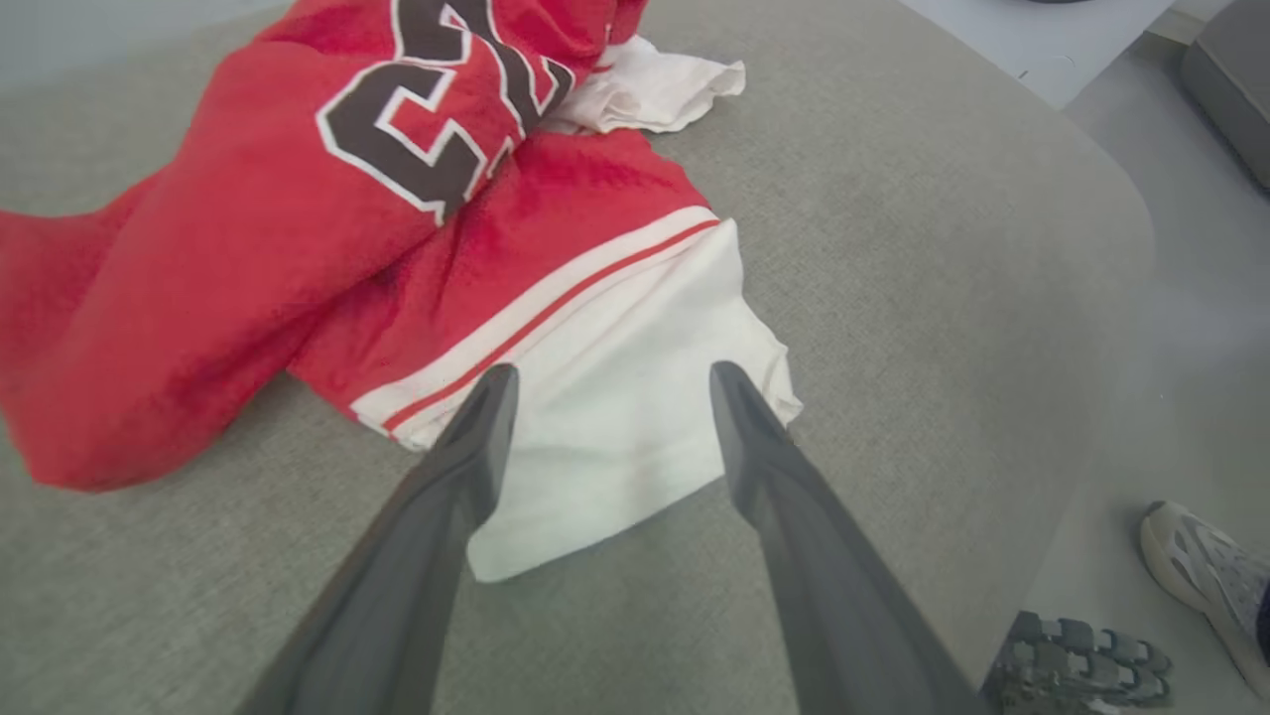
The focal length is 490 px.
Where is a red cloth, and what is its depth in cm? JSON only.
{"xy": [275, 259], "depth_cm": 12.5}
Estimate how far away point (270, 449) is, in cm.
14.8
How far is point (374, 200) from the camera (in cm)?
13.8
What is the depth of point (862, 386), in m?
0.206
